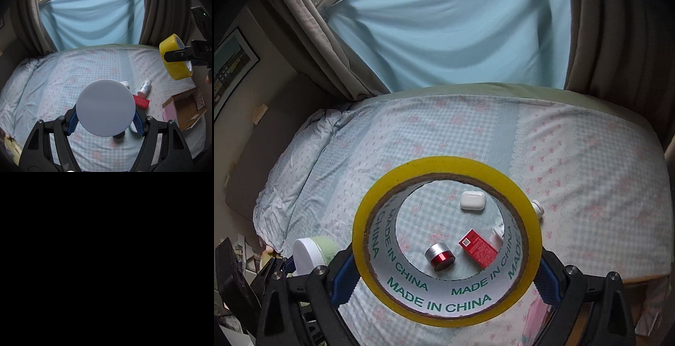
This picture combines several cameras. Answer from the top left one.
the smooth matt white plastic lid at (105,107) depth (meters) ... 0.083
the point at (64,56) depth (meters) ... 0.670
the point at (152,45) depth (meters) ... 0.715
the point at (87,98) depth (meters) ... 0.086
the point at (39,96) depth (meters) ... 0.427
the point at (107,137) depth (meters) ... 0.288
